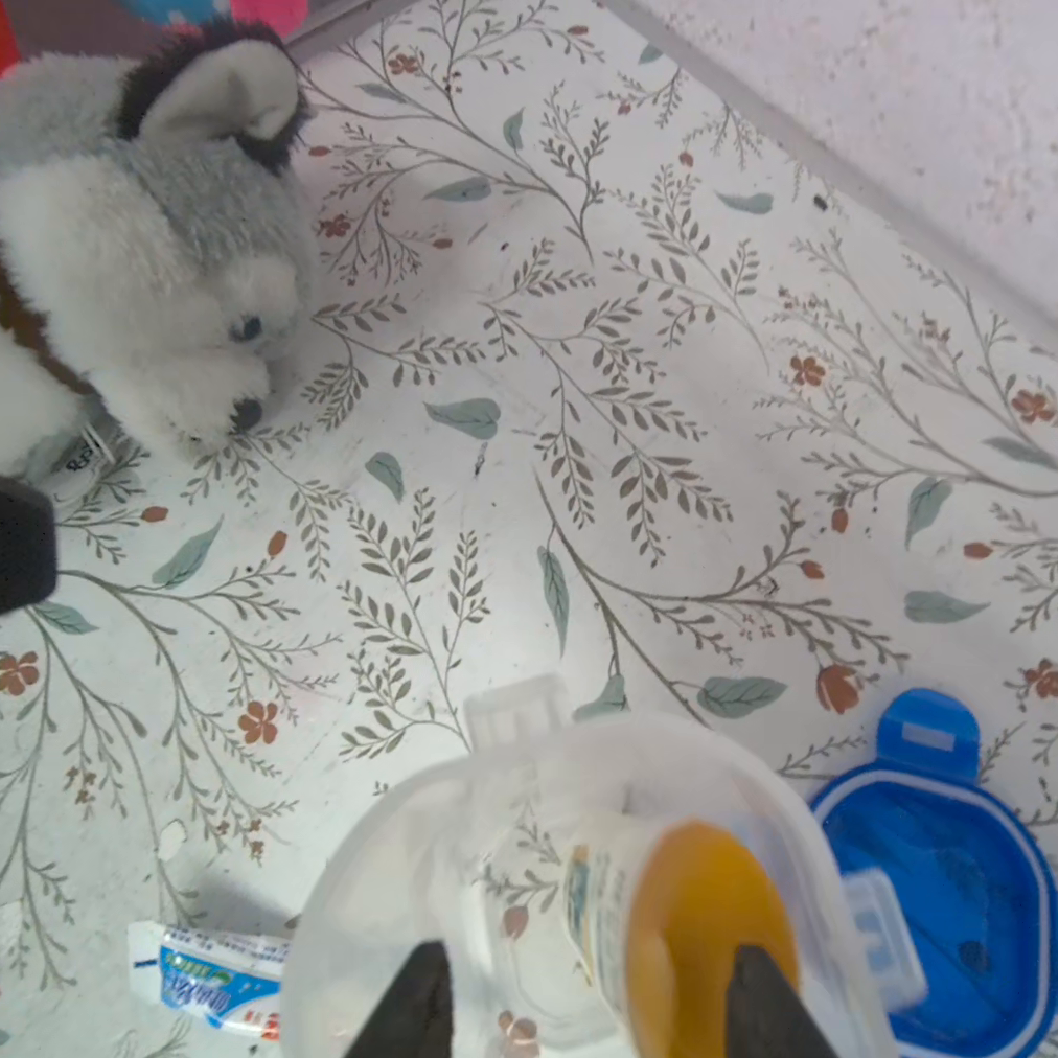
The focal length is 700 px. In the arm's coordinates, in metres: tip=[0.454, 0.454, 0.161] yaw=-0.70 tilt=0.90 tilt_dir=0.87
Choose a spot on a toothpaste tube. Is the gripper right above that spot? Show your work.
Toothpaste tube: at (210, 974)
Going straight down, the gripper lands at: (592, 963)
Error right in the image ≈ -0.111 m
Error up in the image ≈ -0.003 m
Image right, in the arm's axes = (cos(yaw), sin(yaw)) = (cos(-0.70), sin(-0.70)) = (0.765, -0.644)
Image up, in the arm's axes = (-sin(yaw), cos(yaw)) = (0.644, 0.765)
Move = error right * image right + error up * image up = -0.111 * (0.765, -0.644) + (-0.003) * (0.644, 0.765) = (-0.087, 0.069) m
New position = tip + move = (0.454, 0.454) + (-0.087, 0.069) = (0.367, 0.523) m
Distance to move = sqrt((-0.087)^2 + 0.069^2) = 0.111 m
Lined up (within 0.02 m)? 0.111 >= 0.02, so no
